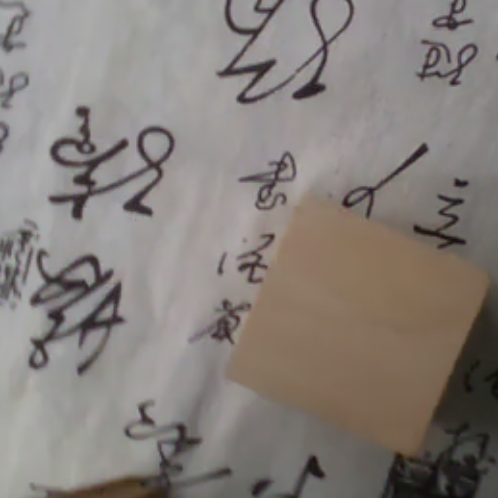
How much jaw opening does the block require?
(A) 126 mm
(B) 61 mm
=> B
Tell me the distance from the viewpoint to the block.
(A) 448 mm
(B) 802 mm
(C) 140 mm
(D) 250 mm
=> D
